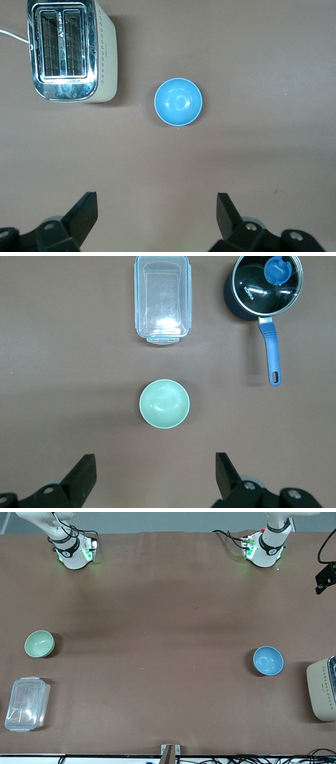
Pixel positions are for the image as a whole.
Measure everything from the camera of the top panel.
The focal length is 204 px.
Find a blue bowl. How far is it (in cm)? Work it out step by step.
Pixel: (178, 101)
Opposite edges: (178, 77), (178, 126)
Apparent size = 126 - 77 = 49 px
Actual size ≈ 14.1 cm
Distance from the camera = focal length * actual size / apparent size = 204 * 14.1 / 49 = 58.7 cm
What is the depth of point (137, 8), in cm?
60.3
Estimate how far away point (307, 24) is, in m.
0.59
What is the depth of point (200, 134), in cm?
64.1
